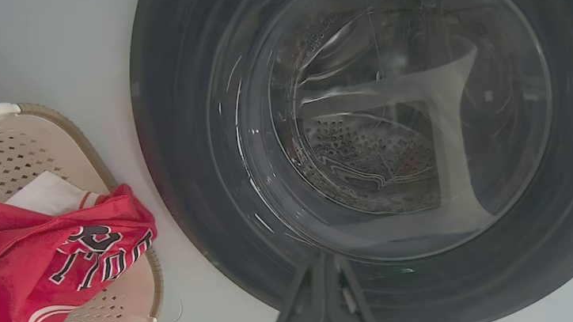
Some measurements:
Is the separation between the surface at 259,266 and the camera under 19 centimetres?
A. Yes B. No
B
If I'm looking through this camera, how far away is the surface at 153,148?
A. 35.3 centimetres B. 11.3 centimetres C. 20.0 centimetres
A
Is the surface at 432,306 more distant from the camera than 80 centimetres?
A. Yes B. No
B
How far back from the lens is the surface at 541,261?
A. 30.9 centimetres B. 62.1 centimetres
A
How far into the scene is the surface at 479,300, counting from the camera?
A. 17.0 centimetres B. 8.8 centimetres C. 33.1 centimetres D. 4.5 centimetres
C
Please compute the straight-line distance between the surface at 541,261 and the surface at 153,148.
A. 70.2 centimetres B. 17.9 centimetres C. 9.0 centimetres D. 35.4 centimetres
D
